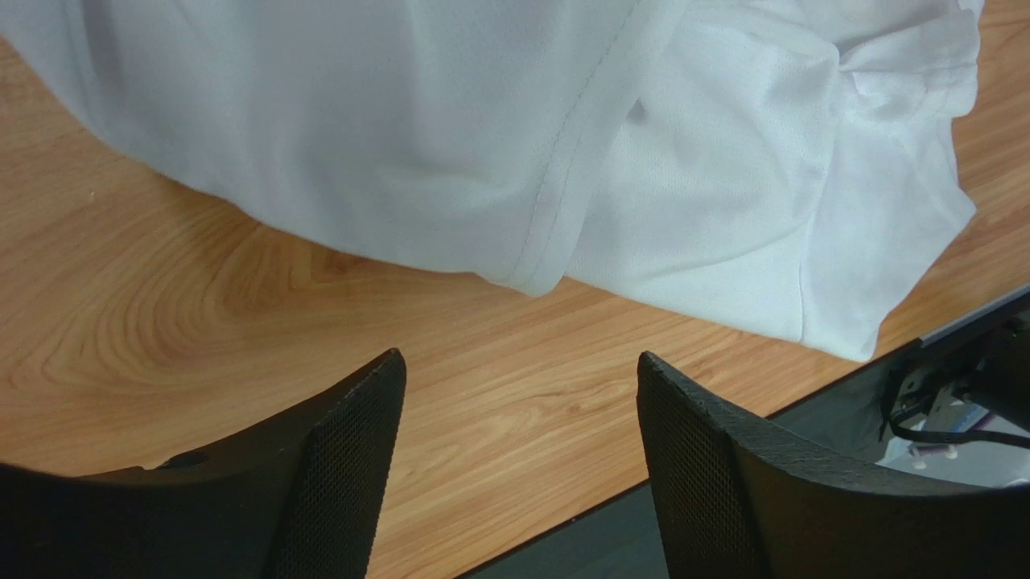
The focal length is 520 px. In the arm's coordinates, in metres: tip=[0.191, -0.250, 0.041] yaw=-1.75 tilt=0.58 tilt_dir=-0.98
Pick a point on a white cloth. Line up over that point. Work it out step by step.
White cloth: pixel (717, 187)
Spot straight below the gripper: (475, 305)
Gap right in the image ~ 0.080 m
Gap up in the image ~ 0.038 m
Image right, in the arm's axes = (cos(yaw), sin(yaw)) = (cos(-1.75), sin(-1.75)) = (-0.178, -0.984)
Image up, in the arm's axes = (-sin(yaw), cos(yaw)) = (0.984, -0.178)
Move = gap right * image right + gap up * image up = 0.080 * (-0.178, -0.984) + 0.038 * (0.984, -0.178) = (0.023, -0.085) m
Goal = tip + move = (0.191, -0.250) + (0.023, -0.085) = (0.214, -0.335) m
Length of the move = sqrt(0.023**2 + (-0.085)**2) = 0.088 m
Lined up to begin with (within 0.02 m)? 0.088 >= 0.02, so no
